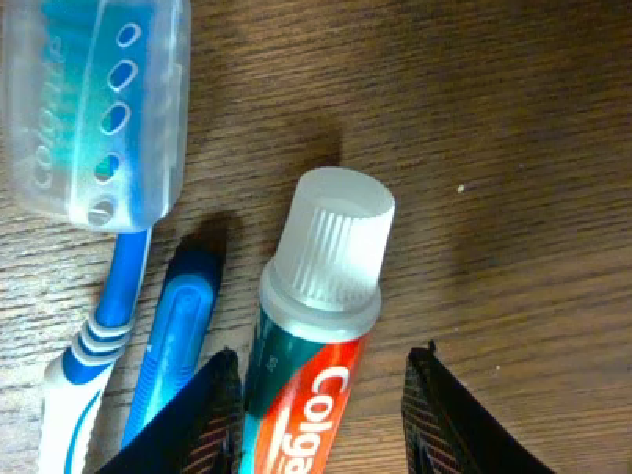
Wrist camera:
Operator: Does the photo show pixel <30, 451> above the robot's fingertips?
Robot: no
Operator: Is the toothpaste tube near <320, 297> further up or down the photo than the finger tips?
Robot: up
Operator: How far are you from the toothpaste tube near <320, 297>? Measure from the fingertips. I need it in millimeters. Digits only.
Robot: 27
